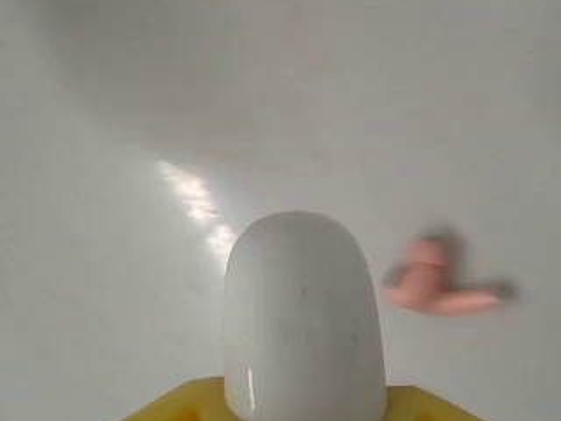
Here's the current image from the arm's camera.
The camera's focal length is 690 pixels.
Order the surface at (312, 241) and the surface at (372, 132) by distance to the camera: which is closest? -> the surface at (312, 241)
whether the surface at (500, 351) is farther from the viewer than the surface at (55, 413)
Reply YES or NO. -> NO
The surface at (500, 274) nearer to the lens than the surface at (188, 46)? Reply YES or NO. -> YES
